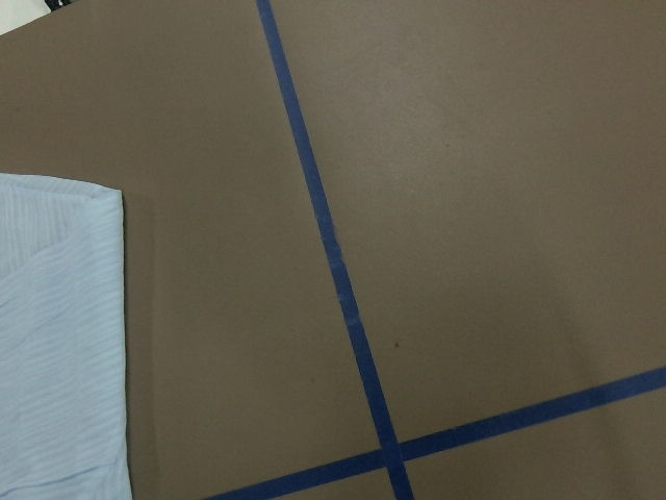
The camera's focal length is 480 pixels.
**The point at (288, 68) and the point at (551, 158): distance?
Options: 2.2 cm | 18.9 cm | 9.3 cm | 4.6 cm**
18.9 cm

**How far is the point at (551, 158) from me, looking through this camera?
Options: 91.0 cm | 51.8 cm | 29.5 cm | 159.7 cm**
29.5 cm

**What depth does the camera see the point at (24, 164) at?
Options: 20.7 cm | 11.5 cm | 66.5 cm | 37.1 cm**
37.1 cm

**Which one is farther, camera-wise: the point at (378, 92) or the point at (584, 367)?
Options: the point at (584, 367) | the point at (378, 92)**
the point at (378, 92)

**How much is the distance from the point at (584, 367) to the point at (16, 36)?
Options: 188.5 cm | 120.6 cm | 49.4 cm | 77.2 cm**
49.4 cm

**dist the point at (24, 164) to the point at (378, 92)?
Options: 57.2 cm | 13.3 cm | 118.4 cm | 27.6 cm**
27.6 cm

